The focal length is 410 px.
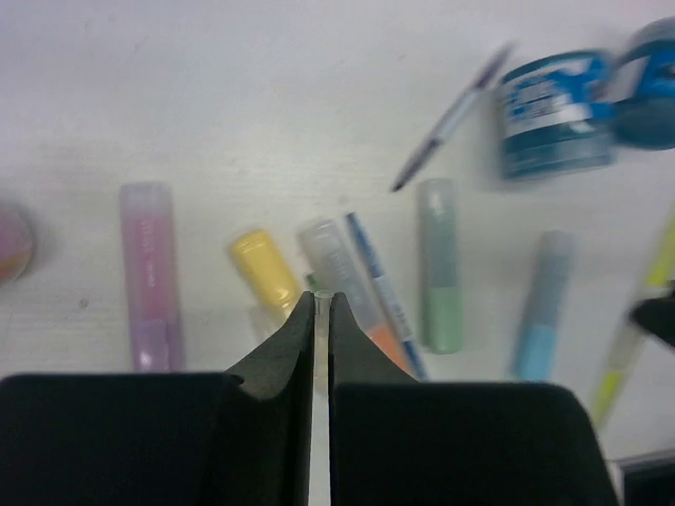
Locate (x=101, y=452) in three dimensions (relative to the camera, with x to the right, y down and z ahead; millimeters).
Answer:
(-19, 16, 33)

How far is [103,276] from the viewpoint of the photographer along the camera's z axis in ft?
0.757

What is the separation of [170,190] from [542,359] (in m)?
0.297

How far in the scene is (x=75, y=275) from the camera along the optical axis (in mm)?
226

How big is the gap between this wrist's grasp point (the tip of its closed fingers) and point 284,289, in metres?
0.111

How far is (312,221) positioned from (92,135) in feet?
0.448

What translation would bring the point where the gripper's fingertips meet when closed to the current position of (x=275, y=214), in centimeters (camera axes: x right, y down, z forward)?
(-3.6, -5.1, 11.7)

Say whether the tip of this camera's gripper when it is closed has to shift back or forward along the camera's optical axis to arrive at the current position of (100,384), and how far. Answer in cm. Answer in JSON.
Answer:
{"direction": "back", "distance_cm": 11.3}

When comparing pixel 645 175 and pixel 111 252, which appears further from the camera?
pixel 645 175

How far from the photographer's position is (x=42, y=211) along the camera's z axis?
221 mm

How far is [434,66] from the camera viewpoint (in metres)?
0.307

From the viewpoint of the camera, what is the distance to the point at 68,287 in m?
0.224

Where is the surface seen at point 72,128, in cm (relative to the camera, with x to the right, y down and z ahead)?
(-15.1, -7.1, 22.6)

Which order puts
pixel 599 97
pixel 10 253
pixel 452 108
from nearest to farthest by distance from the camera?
pixel 10 253 < pixel 599 97 < pixel 452 108

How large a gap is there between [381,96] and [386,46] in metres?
0.037

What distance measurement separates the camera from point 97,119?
23.0 cm

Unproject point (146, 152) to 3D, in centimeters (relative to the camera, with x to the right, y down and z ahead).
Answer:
(-11.6, -6.1, 23.9)

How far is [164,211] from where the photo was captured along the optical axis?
242 millimetres

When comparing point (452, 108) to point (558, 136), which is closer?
point (558, 136)

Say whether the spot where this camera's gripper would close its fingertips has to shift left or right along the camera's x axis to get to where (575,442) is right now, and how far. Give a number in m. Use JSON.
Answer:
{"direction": "right", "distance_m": 0.026}

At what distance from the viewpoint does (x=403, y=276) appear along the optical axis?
29.4 cm

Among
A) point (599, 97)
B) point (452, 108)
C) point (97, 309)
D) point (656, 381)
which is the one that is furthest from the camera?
point (656, 381)

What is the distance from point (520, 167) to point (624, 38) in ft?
0.754

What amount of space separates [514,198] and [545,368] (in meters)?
0.138

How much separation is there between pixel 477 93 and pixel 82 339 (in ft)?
1.045

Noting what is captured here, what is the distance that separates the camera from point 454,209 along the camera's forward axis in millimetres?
312
